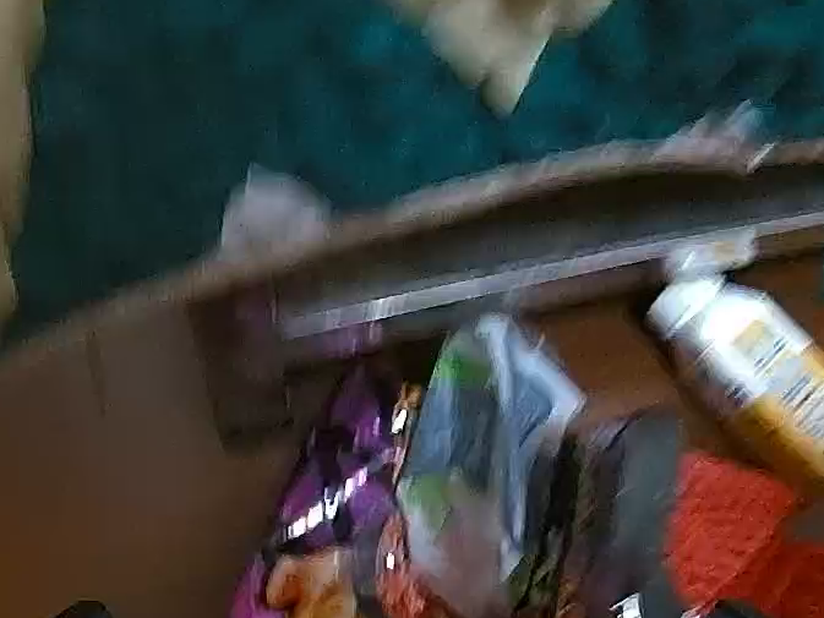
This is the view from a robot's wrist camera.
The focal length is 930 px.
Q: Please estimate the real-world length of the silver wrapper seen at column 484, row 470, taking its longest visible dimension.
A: A ruler laid along the silver wrapper seen at column 484, row 470 would read about 0.11 meters.
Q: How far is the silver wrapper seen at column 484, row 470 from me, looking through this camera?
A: The camera sees the silver wrapper seen at column 484, row 470 at a depth of 0.34 meters.
